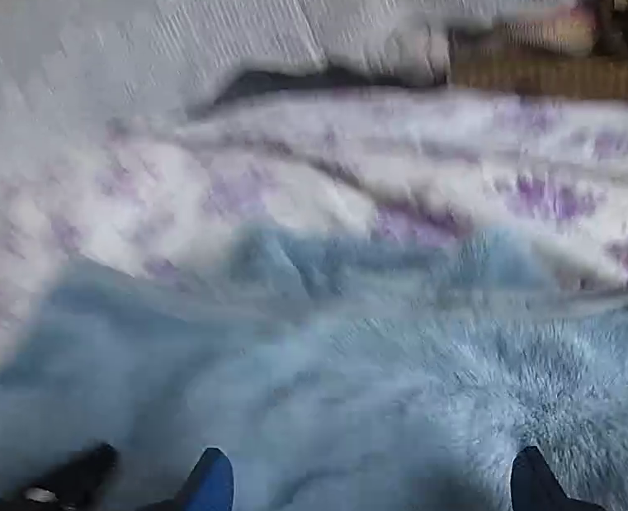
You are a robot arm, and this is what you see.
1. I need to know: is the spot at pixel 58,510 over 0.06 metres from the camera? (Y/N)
Y
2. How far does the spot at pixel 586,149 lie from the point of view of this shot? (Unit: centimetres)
27.1
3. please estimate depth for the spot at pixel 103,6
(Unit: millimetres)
601
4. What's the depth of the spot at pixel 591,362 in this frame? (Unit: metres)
0.147
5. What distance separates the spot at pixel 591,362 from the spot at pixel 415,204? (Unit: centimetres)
17.1
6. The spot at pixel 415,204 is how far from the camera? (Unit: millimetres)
302
